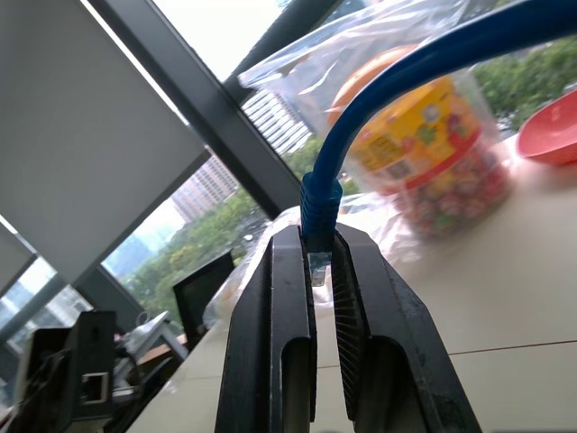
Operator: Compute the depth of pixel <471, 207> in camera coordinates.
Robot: 16.0 in, roughly.
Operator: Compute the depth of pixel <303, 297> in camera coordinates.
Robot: 2.7 in, roughly.
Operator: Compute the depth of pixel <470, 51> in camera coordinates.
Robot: 2.2 in, roughly.
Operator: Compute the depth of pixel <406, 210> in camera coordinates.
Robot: 17.2 in, roughly.
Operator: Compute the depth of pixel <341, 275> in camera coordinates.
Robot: 3.2 in, roughly.
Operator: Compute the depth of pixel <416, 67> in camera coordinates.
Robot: 2.4 in, roughly.
